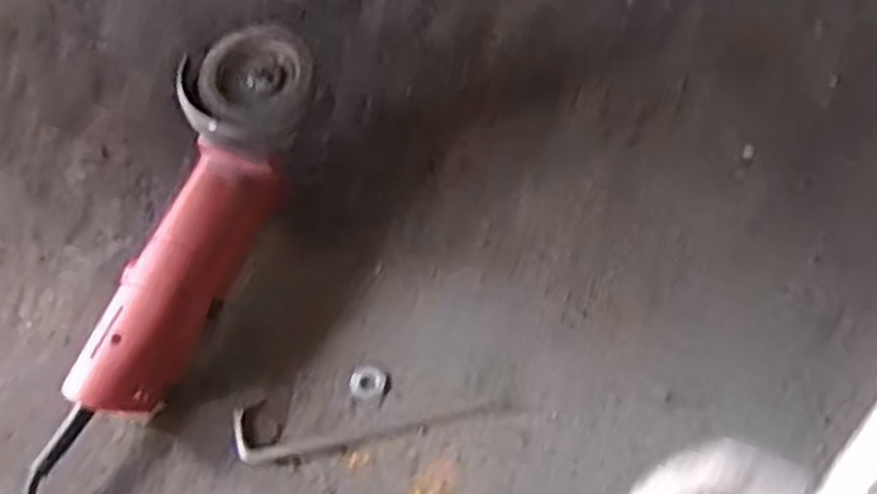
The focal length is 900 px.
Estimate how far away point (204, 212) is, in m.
0.569
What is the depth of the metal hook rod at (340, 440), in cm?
59.9
